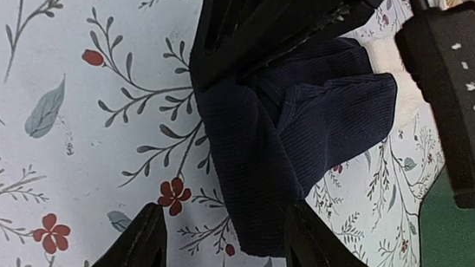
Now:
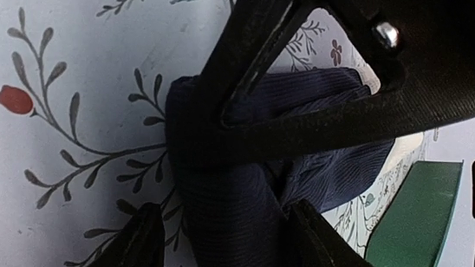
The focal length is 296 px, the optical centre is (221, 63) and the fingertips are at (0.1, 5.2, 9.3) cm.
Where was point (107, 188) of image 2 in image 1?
[152, 115]
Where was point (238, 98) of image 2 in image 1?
[222, 39]
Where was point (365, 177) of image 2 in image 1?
[379, 124]
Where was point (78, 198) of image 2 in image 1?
[133, 121]
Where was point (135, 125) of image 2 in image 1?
[169, 73]
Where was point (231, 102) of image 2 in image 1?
[218, 42]
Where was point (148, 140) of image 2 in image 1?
[179, 83]
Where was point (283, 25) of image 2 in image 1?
out of view
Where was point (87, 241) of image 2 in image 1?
[139, 155]
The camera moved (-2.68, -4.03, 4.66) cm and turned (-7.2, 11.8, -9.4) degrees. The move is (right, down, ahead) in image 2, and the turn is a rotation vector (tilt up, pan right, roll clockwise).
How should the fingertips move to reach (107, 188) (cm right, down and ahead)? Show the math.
In image 1: (152, 115)
Lens distortion: too large to triangulate
Depth by eye ≈ 8.5 cm
Right of the camera ≈ -3.7 cm
Down from the camera ≈ 4.0 cm
From the fingertips = (right, down, depth) - fingertips = (-3.7, 4.0, 8.5) - (0.1, 5.2, 9.3) = (-3.8, -1.2, -0.8) cm
If I closed now, would that point be between the fingertips? maybe
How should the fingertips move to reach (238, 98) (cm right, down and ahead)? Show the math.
In image 1: (222, 39)
Lens distortion: small
With the camera's turn undone = (222, 39) rotated by (7.2, -11.8, 9.4) degrees = (167, -4)
Parallax in y = -4 - 98 = -102 px
Pixels from centre = -4 - 63 = -67 px
Depth = (focal length · move down - pixels from centre · move ahead) / parallax = (296 · (-4.03) - (-67) · 4.66) / (-102) = (-1192.88 - (-312.22)) / (-102) = -880.66 / (-102) = 8.6 cm
Right of the camera = (x - centre x) · depth / focal length = (238 - 221) · 8.6 / 296 = 0.5 cm
Down from the camera = (y - centre y) · depth / focal length = (98 - 63) · 8.6 / 296 = 1.0 cm
From the fingertips = (right, down, depth) - fingertips = (0.5, 1.0, 8.6) - (0.1, 5.2, 9.3) = (0.4, -4.2, -0.7) cm
If I closed now, would that point be between the fingertips? no
